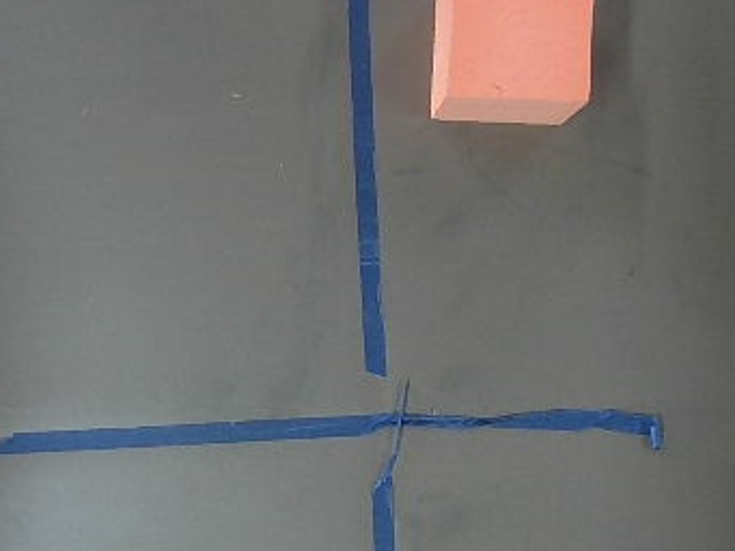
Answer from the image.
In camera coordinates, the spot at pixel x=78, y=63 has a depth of 472 mm.
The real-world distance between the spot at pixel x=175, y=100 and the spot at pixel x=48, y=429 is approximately 167 mm.
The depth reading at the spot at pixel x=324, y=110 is 475 mm.
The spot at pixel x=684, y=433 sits 475 mm from the camera.
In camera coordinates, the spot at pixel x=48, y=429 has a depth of 469 mm.
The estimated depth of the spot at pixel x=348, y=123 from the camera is 475 mm.
